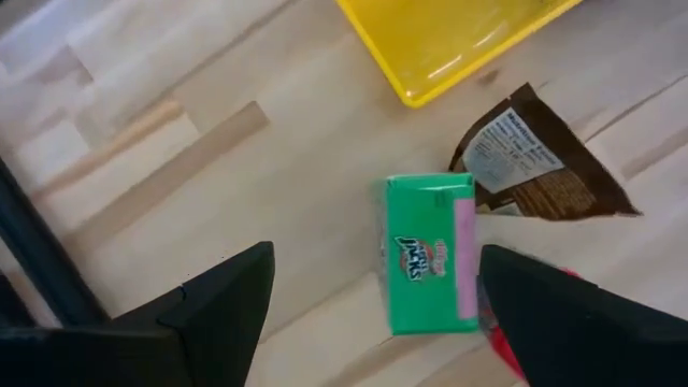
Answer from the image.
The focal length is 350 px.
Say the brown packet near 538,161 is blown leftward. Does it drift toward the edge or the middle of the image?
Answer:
the middle
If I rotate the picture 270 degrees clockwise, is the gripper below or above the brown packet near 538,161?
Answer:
below
